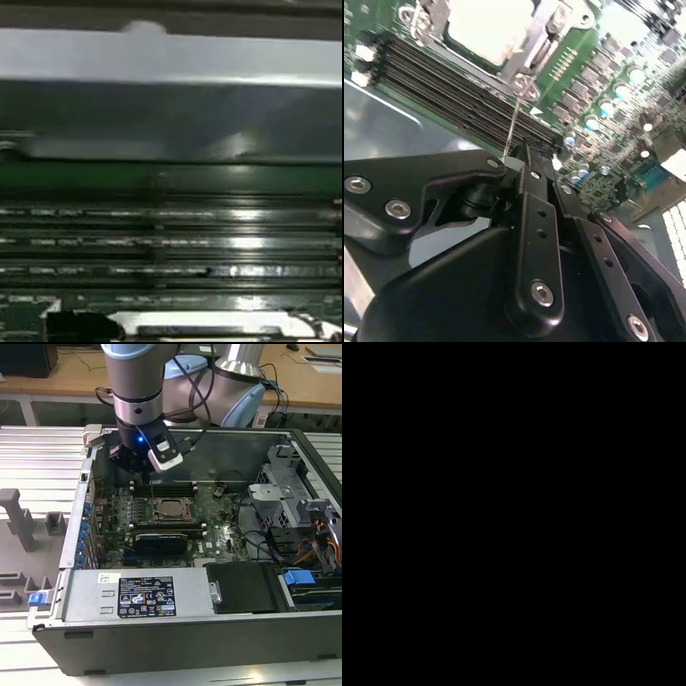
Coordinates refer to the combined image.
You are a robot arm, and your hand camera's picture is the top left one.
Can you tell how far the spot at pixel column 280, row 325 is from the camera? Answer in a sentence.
I'd say 23.9 cm.
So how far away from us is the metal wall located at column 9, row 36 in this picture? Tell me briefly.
Around 7.7 cm.
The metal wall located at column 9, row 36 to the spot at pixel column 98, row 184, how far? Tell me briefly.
Estimated: 15.2 cm.
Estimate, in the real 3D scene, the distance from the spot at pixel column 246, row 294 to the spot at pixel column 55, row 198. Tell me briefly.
7.7 cm or so.
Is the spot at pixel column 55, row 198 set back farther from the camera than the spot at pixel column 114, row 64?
yes
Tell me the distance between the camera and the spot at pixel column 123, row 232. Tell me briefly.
Approximately 22.8 cm.
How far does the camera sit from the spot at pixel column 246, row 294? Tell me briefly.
Estimated at 23.8 cm.
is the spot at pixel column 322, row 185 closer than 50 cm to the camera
yes
